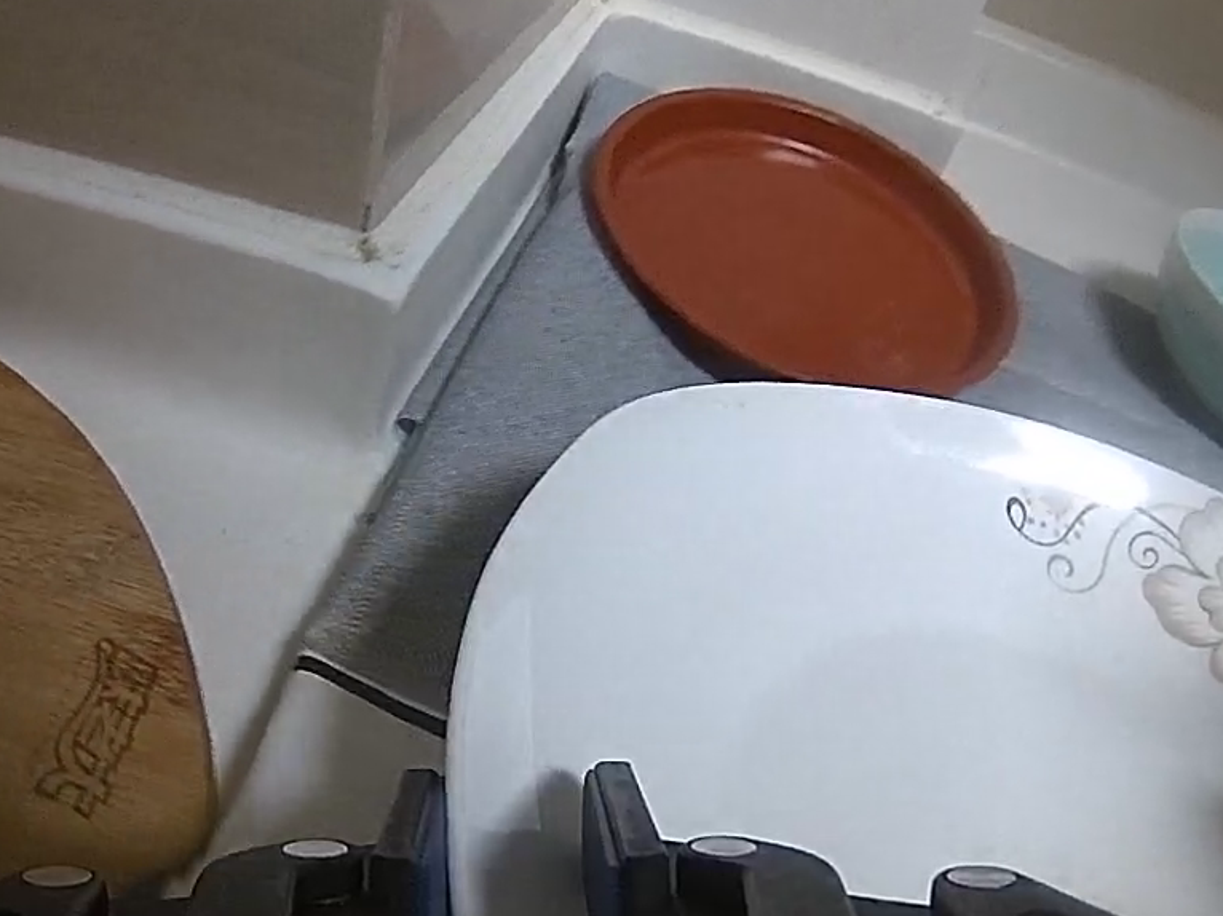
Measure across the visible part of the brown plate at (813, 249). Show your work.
True size ≈ 15.2 cm
Opposite edges: (603, 144), (1010, 347)
Size in the image = √((1010 - 603)² + (347 - 144)²) = 455 px
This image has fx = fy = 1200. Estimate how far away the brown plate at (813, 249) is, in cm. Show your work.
Depth = focal length · true size / size in the image = 1200 · 15.2 / 455 = 40.1 cm
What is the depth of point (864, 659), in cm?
22.5
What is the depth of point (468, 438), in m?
0.30
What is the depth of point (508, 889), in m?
0.14
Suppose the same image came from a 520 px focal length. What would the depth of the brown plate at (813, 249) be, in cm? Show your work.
Depth = focal length · true size / size in the image = 520 · 15.2 / 455 = 17.4 cm
